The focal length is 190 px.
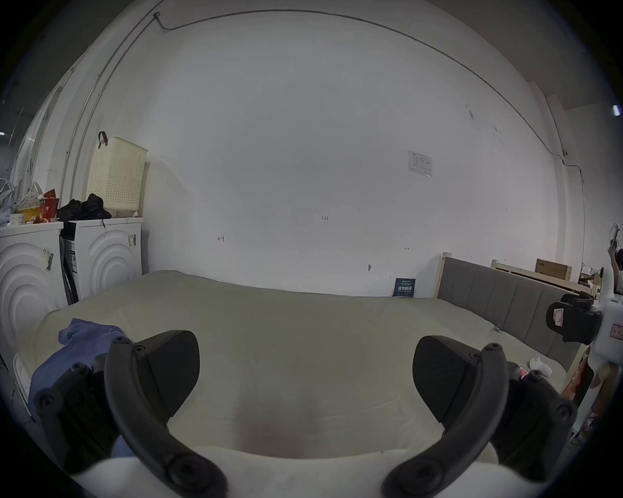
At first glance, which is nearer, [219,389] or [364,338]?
[219,389]

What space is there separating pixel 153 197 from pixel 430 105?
232.0 centimetres

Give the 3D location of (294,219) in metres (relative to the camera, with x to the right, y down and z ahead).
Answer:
(-0.100, -0.181, 1.147)

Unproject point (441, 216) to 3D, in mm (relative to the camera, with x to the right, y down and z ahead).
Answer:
(998, -248, 1236)

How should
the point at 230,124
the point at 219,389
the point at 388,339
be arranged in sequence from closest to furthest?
1. the point at 219,389
2. the point at 388,339
3. the point at 230,124

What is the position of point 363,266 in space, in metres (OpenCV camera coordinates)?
(0.343, 0.117, 1.223)

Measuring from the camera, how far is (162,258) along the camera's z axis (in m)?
1.10

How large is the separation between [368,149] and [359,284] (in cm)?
90.7

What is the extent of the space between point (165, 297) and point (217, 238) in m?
0.52

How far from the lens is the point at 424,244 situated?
1248 mm

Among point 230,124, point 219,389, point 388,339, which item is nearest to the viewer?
point 219,389

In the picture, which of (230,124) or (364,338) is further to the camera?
(230,124)

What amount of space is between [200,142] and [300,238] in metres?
0.96

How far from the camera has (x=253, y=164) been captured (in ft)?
3.54

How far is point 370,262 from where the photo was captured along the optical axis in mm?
1224

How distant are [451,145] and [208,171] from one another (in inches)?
74.18

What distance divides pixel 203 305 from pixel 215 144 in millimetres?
997

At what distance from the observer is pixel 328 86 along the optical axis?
3.389 ft

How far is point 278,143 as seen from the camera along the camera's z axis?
1073 mm

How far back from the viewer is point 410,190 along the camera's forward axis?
1.19m

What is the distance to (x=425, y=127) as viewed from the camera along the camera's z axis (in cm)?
113.6

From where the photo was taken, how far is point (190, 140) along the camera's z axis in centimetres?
100.9
